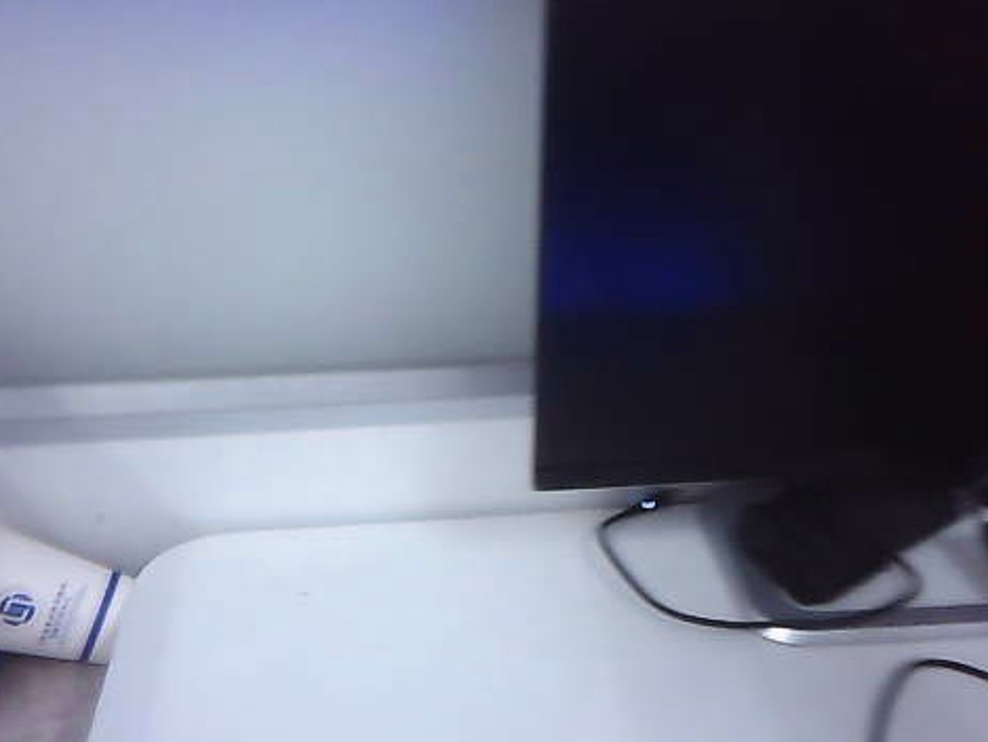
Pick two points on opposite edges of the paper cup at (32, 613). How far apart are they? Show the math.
Real size ≈ 6.1 cm
Edges: (20, 651), (54, 549)
Size in the image = √((54 - 20)² + (651 - 549)²) = 108 px
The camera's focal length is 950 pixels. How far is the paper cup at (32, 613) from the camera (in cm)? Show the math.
Depth = focal length × real size / size in the image = 950 × 6.1 / 108 = 53.7 cm
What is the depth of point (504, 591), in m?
0.584
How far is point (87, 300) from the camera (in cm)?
56.5
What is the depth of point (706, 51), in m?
0.428
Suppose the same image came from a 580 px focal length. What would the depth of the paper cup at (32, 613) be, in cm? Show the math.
Depth = focal length × real size / size in the image = 580 × 6.1 / 108 = 32.8 cm
